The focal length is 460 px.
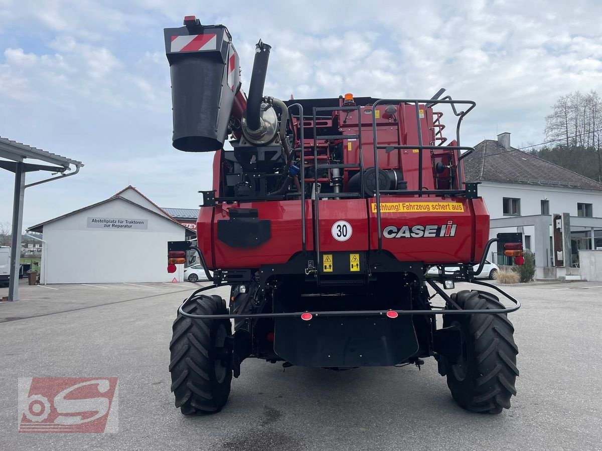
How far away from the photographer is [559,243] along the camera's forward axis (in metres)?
21.8

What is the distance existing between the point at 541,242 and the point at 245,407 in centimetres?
2154

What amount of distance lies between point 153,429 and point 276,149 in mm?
2484

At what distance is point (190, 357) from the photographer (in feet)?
12.3

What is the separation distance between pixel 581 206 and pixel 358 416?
38.3 meters

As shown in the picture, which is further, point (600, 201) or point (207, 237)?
point (600, 201)

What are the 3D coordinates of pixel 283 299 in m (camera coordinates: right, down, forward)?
(-0.17, 0.72, 4.41)

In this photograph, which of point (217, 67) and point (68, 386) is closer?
point (217, 67)

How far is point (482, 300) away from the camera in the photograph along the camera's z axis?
13.3 ft

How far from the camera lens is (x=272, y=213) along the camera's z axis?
3.78 meters

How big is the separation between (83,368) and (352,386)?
339cm

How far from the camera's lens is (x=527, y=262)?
787 inches

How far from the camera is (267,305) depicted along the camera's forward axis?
4.59m

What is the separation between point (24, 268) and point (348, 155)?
31.3 m

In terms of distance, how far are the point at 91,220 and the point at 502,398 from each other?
25976 millimetres

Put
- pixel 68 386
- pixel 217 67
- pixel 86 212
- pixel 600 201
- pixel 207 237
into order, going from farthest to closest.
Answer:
1. pixel 600 201
2. pixel 86 212
3. pixel 68 386
4. pixel 207 237
5. pixel 217 67

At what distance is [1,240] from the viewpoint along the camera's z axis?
5197 cm

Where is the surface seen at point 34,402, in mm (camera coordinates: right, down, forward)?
(-2572, 1714, 4438)

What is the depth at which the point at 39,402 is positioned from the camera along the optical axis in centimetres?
445

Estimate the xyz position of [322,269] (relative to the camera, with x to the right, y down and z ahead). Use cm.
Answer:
(18, 36, 373)

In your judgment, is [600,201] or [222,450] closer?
[222,450]

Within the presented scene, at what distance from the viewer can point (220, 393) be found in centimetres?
395

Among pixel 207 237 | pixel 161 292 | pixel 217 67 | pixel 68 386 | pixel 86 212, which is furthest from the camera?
pixel 86 212
